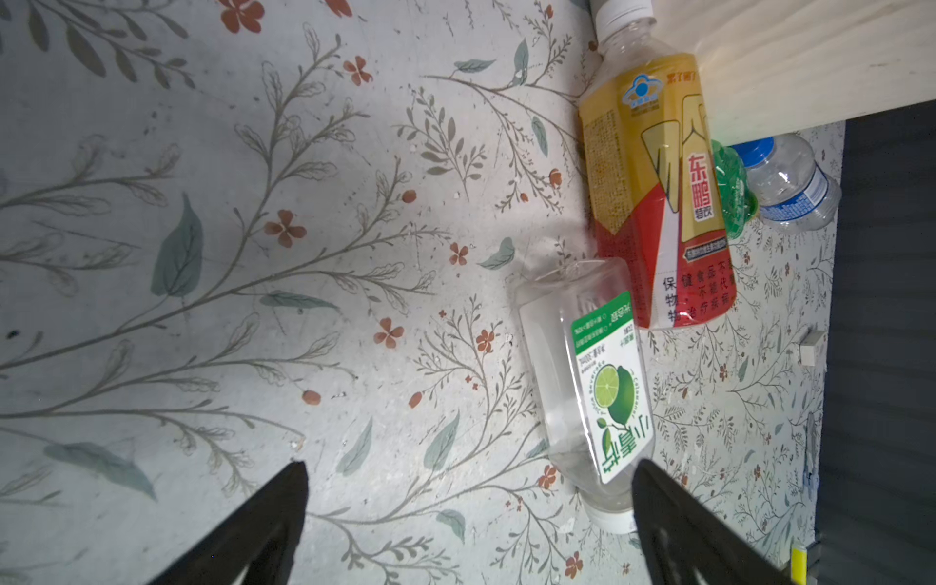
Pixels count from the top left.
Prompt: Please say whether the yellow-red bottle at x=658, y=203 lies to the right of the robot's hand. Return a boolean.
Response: True

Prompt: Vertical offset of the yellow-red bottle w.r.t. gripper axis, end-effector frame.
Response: 4.8 cm up.

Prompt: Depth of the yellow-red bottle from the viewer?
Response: 18.2 cm.

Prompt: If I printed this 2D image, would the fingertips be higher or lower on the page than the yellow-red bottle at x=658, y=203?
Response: Lower.

